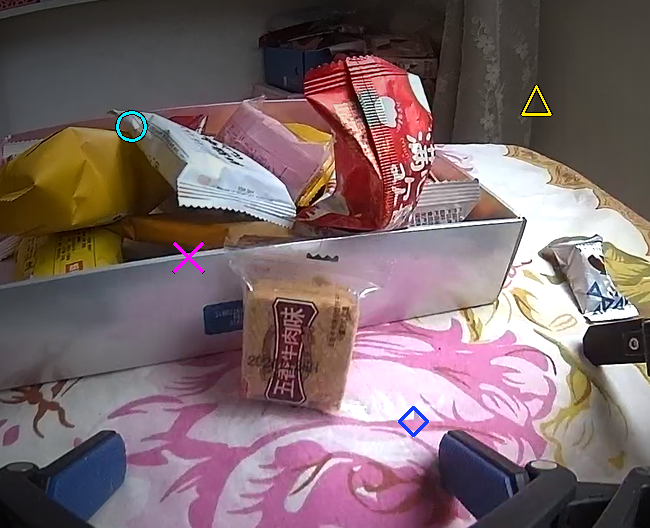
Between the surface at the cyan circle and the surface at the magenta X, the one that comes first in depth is the surface at the magenta X.
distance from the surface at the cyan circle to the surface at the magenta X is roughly 8 cm
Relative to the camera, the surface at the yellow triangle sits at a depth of 91 cm.
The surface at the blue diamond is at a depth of 16 cm.
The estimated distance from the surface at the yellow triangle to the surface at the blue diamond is 95 cm.
